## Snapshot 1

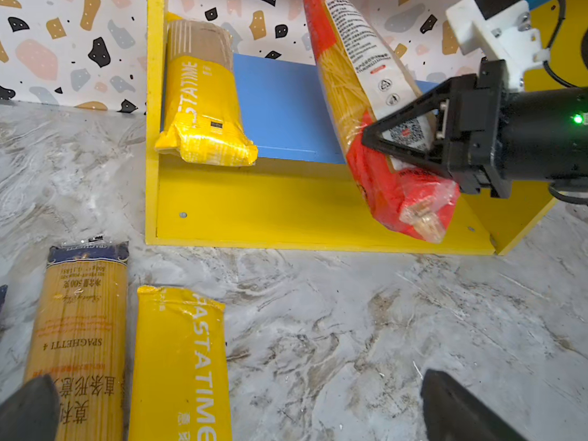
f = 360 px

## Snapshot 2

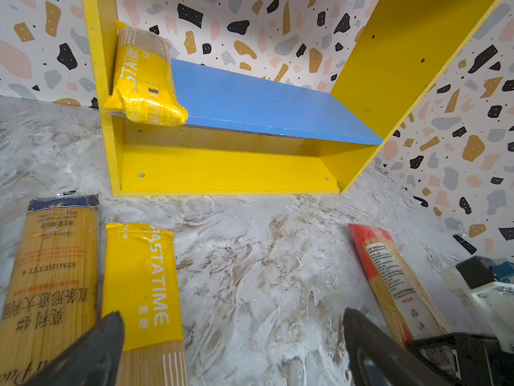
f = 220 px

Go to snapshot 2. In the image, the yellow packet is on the left.
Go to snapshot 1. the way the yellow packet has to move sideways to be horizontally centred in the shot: right.
